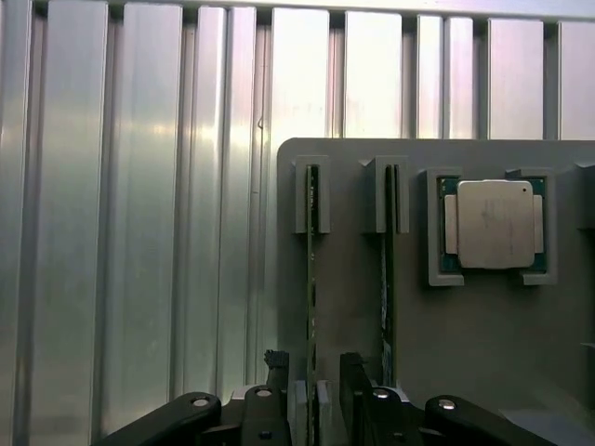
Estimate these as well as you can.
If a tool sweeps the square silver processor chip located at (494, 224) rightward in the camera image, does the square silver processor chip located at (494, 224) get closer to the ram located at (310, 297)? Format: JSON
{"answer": "no"}

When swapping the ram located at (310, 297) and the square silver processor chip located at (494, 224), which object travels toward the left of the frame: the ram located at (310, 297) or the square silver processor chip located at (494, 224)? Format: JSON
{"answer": "the square silver processor chip"}

